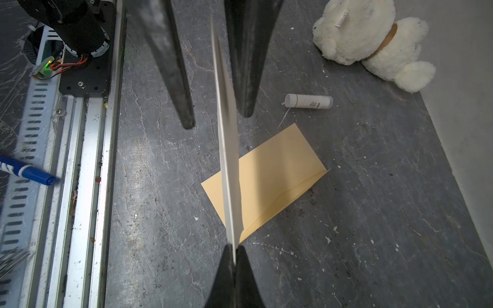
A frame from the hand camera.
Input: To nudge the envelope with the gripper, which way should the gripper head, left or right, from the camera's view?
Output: right
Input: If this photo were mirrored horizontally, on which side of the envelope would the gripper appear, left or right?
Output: right
